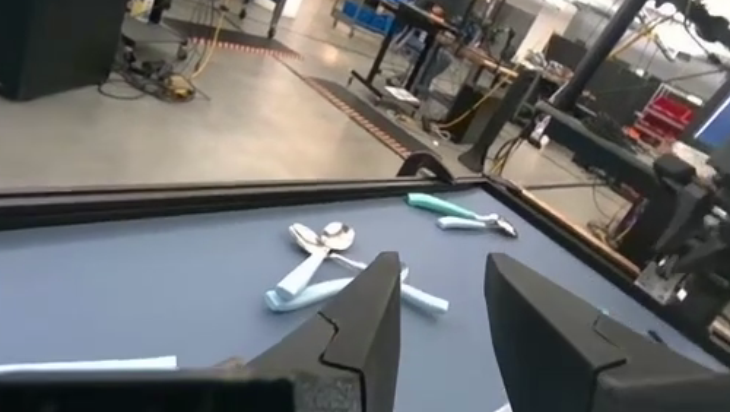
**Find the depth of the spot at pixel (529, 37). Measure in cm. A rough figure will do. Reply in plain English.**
Relative to the camera, the spot at pixel (529, 37) sits at a depth of 491 cm.

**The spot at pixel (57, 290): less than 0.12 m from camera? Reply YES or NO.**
NO.

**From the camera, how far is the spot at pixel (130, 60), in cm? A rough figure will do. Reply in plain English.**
Along the camera's viewing axis, the spot at pixel (130, 60) is 287 cm out.

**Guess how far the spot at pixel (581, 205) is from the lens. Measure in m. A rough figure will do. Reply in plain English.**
The spot at pixel (581, 205) is at a depth of 4.57 m.

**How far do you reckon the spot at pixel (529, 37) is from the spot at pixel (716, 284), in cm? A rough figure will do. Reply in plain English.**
The actual distance between the spot at pixel (529, 37) and the spot at pixel (716, 284) is close to 488 cm.

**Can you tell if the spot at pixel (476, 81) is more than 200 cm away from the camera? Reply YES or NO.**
YES.

